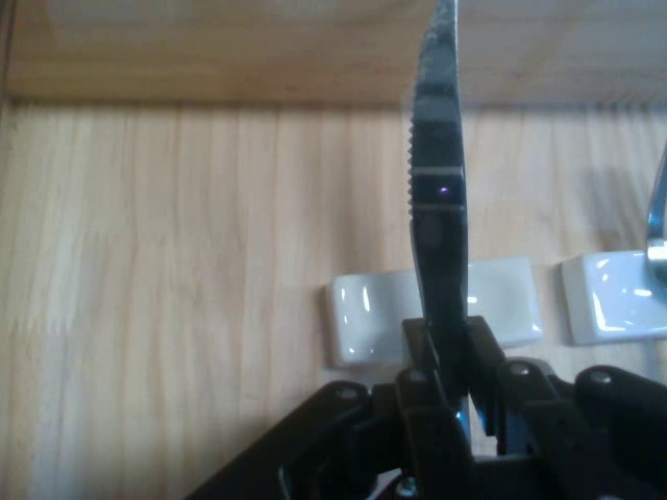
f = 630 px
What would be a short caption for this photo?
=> Robot gripper with a knife over wood
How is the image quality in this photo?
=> The photo is somewhat soft and hazy, with bright glare on the shiny white pieces.
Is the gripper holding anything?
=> Yes, the black gripper appears to be holding a metal knife with a serrated edge.
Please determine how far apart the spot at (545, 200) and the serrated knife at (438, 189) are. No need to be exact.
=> approx. 11 cm
